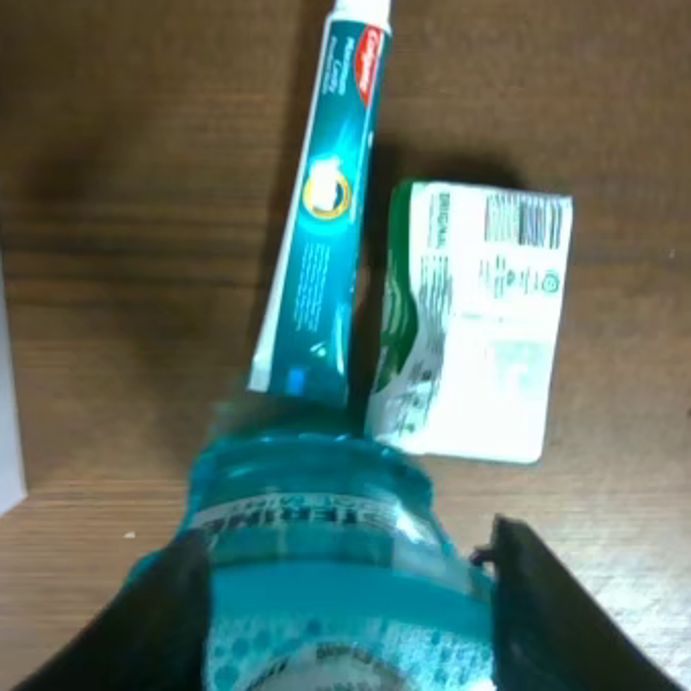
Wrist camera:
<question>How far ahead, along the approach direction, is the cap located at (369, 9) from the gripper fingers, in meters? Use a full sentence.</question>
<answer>Looking down the gripper's axis, the fingertips are behind the cap located at (369, 9) by 0.161m.</answer>
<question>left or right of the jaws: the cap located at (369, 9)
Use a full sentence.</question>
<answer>The lateral correction needed for the cap located at (369, 9) is to the right.</answer>
